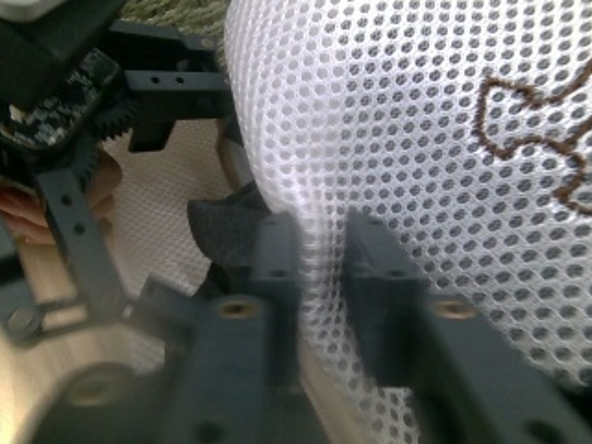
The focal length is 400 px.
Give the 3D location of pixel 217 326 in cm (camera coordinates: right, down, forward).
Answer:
(-1.2, 1.6, 6.3)

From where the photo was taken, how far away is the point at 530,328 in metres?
0.091

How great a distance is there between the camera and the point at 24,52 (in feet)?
0.308

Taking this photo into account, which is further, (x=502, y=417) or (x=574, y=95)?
(x=574, y=95)

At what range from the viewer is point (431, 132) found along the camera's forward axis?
0.349 ft

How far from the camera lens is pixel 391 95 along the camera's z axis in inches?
4.39

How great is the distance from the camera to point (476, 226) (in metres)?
0.101

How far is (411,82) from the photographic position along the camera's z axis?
0.108 meters

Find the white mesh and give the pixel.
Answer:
(411, 119)

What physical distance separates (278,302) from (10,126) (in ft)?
0.323

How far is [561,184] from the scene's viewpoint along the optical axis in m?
0.089

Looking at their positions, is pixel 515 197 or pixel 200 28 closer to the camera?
pixel 515 197

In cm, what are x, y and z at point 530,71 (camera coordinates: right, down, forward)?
(5.5, -3.6, 9.6)

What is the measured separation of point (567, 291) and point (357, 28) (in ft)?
0.276

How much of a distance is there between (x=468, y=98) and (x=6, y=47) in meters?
0.113

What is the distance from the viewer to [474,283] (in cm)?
9.9

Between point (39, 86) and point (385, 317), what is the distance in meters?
0.102
